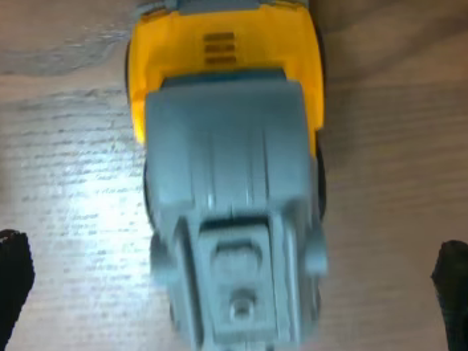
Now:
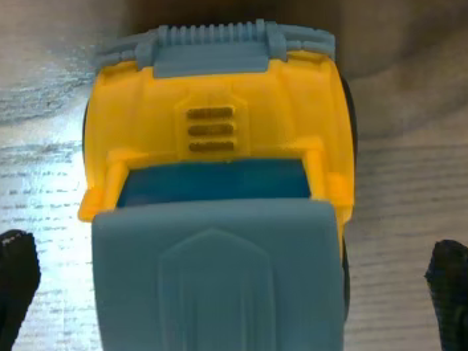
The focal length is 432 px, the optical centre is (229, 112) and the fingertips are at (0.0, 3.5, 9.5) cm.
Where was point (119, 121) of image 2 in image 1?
[156, 44]
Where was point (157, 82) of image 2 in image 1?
[182, 18]
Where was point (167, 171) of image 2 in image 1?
[190, 76]
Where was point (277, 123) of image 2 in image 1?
[265, 44]
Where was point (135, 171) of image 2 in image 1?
[168, 78]
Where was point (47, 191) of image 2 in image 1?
[88, 129]
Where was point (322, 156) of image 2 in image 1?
[297, 67]
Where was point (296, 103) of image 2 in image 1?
[278, 31]
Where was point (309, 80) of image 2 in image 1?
[288, 16]
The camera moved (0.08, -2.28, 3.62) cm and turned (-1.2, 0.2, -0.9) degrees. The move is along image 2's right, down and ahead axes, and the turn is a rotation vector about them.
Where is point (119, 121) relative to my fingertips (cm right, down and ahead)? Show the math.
In image 1: (156, 44)
Lens distortion: small
With the camera's turn undone = (156, 44) rotated by (1.2, -0.2, 0.9) degrees = (155, 33)
Shift in y = 33 - 121 = -88 px
Pixels from centre = 33 - 112 = -79 px
Depth = (focal length * move down - pixels from centre * move ahead) / shift = (432 * (-2.28) - (-79) * 3.62) / (-88) = (-984.96 - (-285.98)) / (-88) = -698.98 / (-88) = 7.9 cm
Right of the camera = (x - centre x) * depth / focal length = (119 - 229) * 7.9 / 432 = -2.0 cm
Down from the camera = (y - centre y) * depth / focal length = (121 - 112) * 7.9 / 432 = 0.2 cm
From the fingertips = (right, down, depth) - fingertips = (-2.0, 0.2, 7.9) - (0.0, 3.5, 9.5) = (-2.0, -3.3, -1.6) cm
Between the fingers? no
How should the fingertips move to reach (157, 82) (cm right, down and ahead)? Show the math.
In image 1: (182, 18)
Lens distortion: small
With the camera's turn undone = (182, 18) rotated by (1.2, -0.2, 0.9) degrees = (182, 8)
Shift in y = 8 - 82 = -74 px
Pixels from centre = 8 - 112 = -104 px
Depth = (focal length * move down - pixels from centre * move ahead) / shift = (432 * (-2.28) - (-104) * 3.62) / (-74) = (-984.96 - (-376.48)) / (-74) = -608.48 / (-74) = 8.2 cm
Right of the camera = (x - centre x) * depth / focal length = (157 - 229) * 8.2 / 432 = -1.4 cm
Down from the camera = (y - centre y) * depth / focal length = (82 - 112) * 8.2 / 432 = -0.6 cm
From the fingertips = (right, down, depth) - fingertips = (-1.4, -0.6, 8.2) - (0.0, 3.5, 9.5) = (-1.4, -4.1, -1.3) cm
Between the fingers? no
